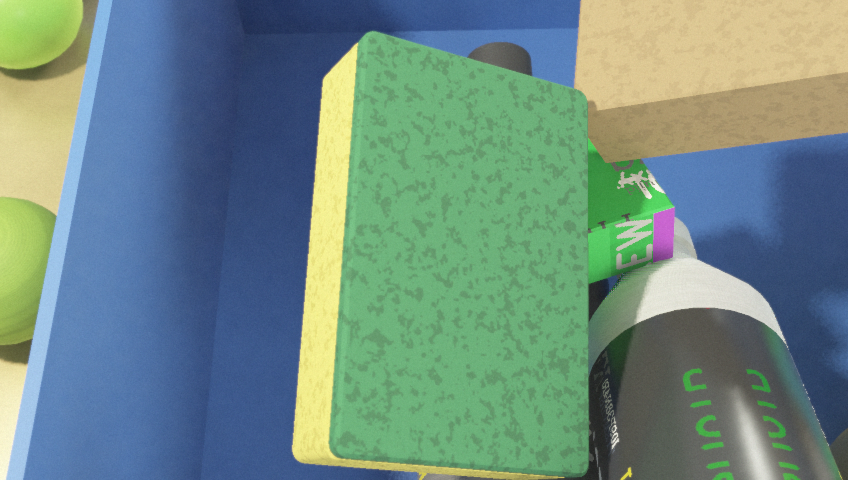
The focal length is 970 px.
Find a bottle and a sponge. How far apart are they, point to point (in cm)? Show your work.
Bottle: at (697, 380), depth: about 26.5 cm
Sponge: at (446, 270), depth: about 25.6 cm
Gap across the image: about 7.5 cm
Depth gap = 26.5 - 25.6 = 0.9 cm
Total distance = sqrt(gap across the image^2 + depth gap^2) = sqrt(7.5^2 + 0.9^2) = 7.6 cm
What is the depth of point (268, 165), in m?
0.462
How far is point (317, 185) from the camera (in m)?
0.277
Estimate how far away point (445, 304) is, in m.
0.254
